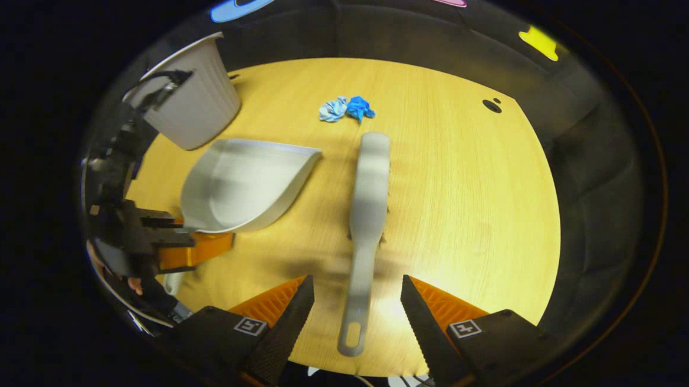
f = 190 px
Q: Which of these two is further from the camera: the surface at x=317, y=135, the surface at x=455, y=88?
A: The surface at x=455, y=88
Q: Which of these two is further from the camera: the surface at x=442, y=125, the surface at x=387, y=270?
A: The surface at x=442, y=125
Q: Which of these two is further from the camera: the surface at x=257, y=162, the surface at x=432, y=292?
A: The surface at x=257, y=162
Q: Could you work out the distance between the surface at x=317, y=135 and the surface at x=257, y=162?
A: About 10.3 cm
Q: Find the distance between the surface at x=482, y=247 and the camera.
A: About 19.5 cm
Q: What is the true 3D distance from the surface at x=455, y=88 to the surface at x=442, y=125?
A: About 19.4 cm
